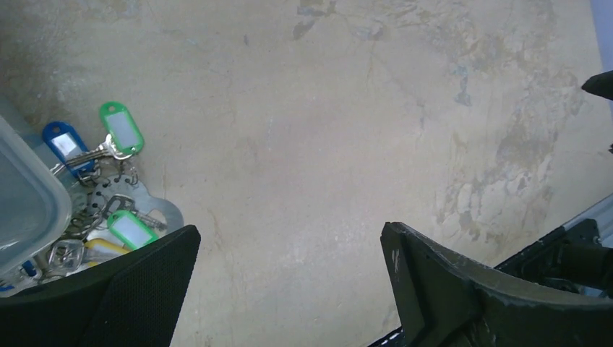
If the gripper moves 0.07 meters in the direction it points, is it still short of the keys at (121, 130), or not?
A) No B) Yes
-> B
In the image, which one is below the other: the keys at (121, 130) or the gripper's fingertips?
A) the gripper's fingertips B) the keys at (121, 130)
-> A
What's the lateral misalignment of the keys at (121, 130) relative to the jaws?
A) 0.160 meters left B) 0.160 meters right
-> A
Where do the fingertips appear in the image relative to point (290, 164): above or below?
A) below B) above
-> A
